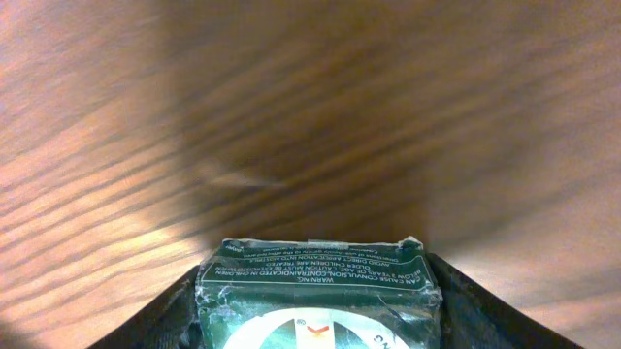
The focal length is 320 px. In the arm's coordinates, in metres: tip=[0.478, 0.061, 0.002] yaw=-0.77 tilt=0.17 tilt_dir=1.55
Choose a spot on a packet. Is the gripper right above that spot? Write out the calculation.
Packet: pixel (317, 295)
Where the gripper would land: (306, 288)
Error right in the image ≈ 0.005 m
Error up in the image ≈ 0.012 m, ignoring height (the point only appears below the landing spot because of the viewpoint)
Image right, in the arm's axes = (cos(yaw), sin(yaw)) = (cos(-0.77), sin(-0.77)) = (0.718, -0.696)
Image up, in the arm's axes = (-sin(yaw), cos(yaw)) = (0.696, 0.718)
Move = error right × image right + error up × image up = 0.005 × (0.718, -0.696) + 0.012 × (0.696, 0.718) = (0.012, 0.005) m
New position = tip + move = (0.478, 0.061) + (0.012, 0.005) = (0.490, 0.066) m
Length of the move = √(0.012² + 0.005²) = 0.013 m
Lined up (within 0.02 m)? 0.013 < 0.02, so yes
